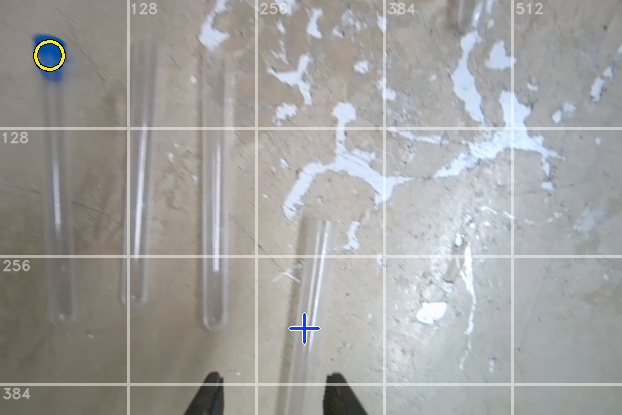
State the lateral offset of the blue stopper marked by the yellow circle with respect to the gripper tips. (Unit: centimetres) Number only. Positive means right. -13.3
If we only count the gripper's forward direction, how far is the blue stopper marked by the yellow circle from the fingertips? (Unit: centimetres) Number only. 14.0
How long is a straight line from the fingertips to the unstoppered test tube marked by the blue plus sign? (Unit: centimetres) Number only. 8.7
